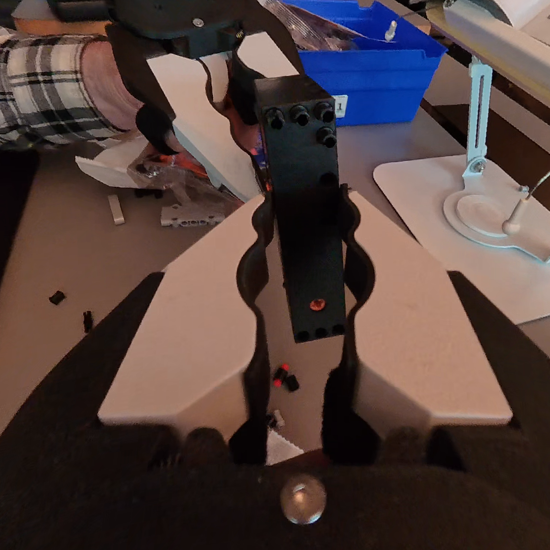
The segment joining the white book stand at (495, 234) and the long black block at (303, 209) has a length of 29.4 cm.
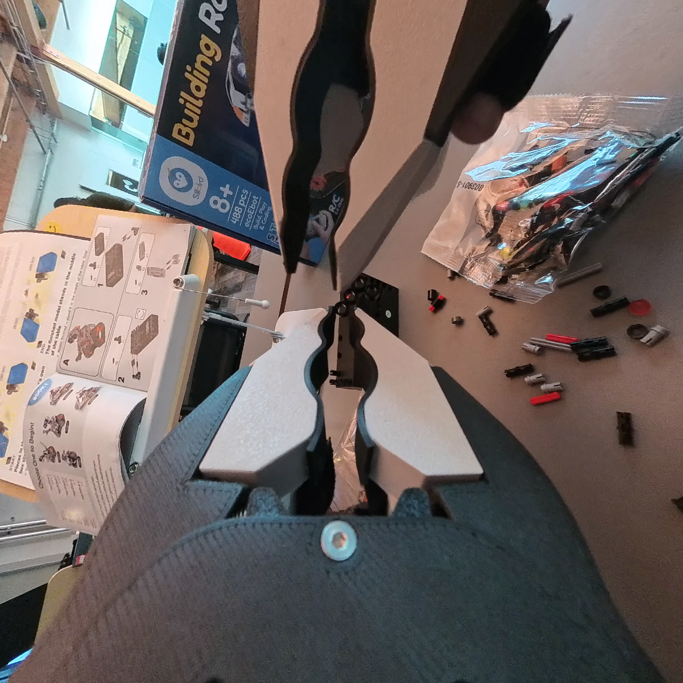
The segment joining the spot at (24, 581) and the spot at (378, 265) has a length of 807.6 cm.
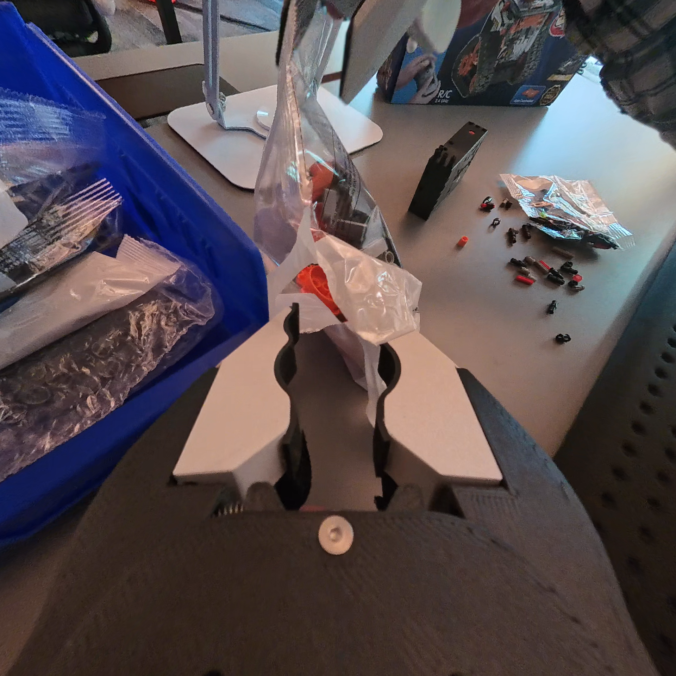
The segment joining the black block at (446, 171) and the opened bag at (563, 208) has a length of 17.1 cm.
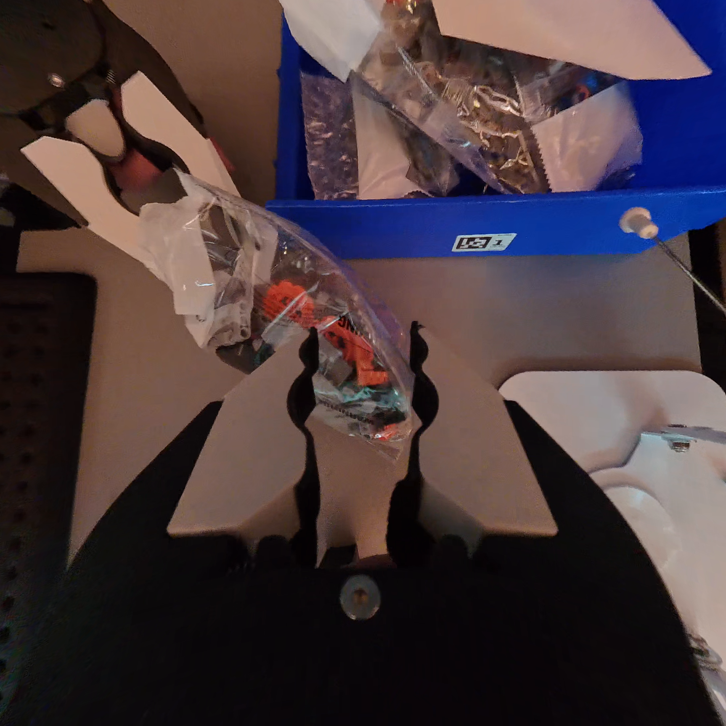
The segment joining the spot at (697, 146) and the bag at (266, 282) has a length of 29.1 cm.
